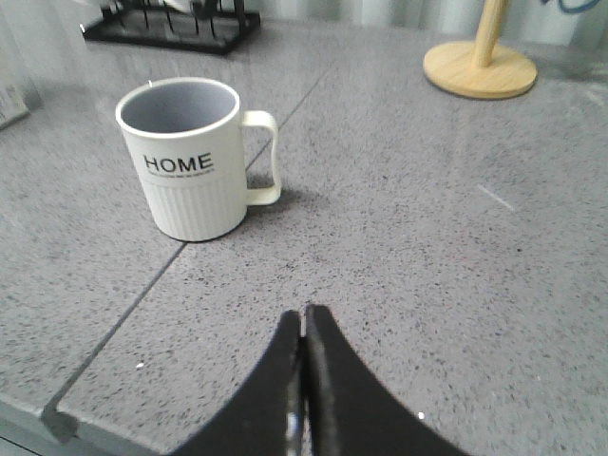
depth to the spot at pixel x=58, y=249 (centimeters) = 35.1
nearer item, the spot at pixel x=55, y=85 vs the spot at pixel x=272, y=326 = spot at pixel x=272, y=326
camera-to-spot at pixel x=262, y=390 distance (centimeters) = 7.8
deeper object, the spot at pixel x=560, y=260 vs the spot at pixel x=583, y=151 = spot at pixel x=583, y=151
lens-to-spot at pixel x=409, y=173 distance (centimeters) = 41.1
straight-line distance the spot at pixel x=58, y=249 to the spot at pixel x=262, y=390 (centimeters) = 32.6
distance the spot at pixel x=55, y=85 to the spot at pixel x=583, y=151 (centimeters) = 59.7
